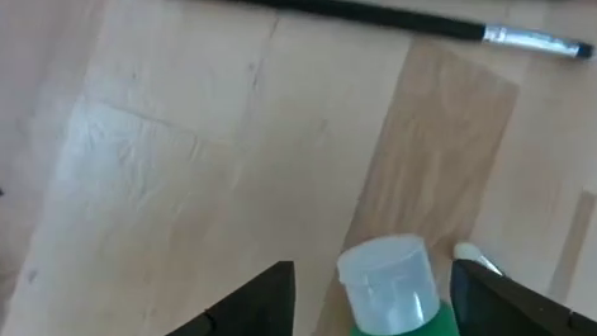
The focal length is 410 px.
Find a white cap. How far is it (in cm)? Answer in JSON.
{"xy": [385, 273], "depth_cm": 11.1}
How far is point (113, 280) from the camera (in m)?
0.117
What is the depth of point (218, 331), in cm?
6.6
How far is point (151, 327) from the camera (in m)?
0.122
